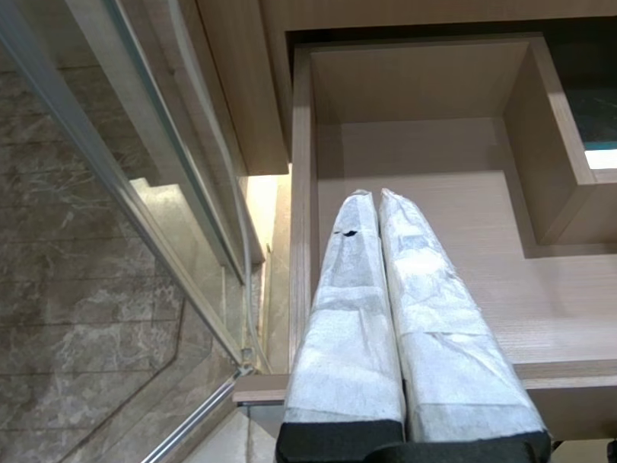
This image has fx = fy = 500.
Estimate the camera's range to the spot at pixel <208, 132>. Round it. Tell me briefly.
The spot at pixel <208, 132> sits about 0.56 m away.

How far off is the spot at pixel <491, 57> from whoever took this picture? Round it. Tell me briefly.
Roughly 0.57 m from the viewpoint.

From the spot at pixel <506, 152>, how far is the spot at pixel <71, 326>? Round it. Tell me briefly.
About 0.69 m.

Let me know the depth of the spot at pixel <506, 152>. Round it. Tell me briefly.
Close to 0.62 m.

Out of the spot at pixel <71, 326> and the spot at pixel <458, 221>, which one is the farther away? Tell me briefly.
That's the spot at pixel <71, 326>.

